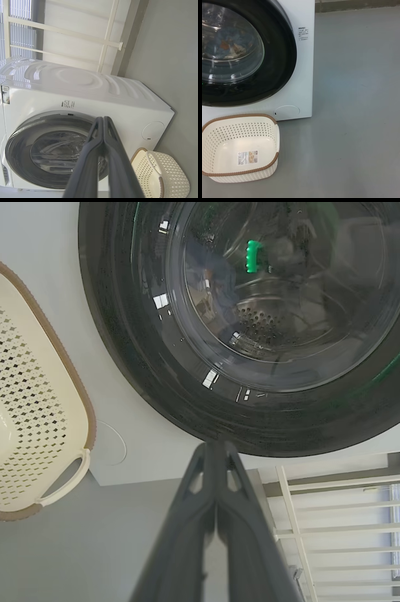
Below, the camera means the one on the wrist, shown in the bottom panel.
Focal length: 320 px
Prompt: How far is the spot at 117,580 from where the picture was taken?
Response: 67.4cm.

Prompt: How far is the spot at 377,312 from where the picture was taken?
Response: 36.1cm.

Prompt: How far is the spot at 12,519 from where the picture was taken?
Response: 34.4cm.

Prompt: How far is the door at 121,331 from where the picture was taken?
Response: 40.3cm.

